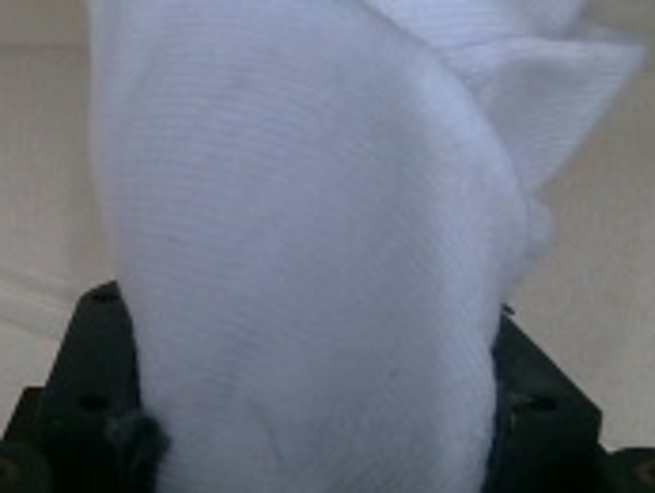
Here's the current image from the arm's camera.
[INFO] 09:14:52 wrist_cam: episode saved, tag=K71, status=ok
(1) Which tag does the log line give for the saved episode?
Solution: K71
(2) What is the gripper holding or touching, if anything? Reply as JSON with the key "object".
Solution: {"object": "white ribbed cloth"}
(3) Judging from the image, how far is point (645, 328) from point (475, 468) in cm? Round it. Leave out the unit.
Solution: 11
(4) Estimate how far from the lens point (653, 225) is. Use cm. Round it. Leave out the unit.
Solution: 18
(5) depth of the cloth @ (316, 286)
Use cm. Round it. Leave out the unit.
Solution: 8
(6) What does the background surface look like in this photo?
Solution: It is a plain, pale beige surface.
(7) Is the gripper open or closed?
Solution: The gripper is open, with its two jaws set well apart.
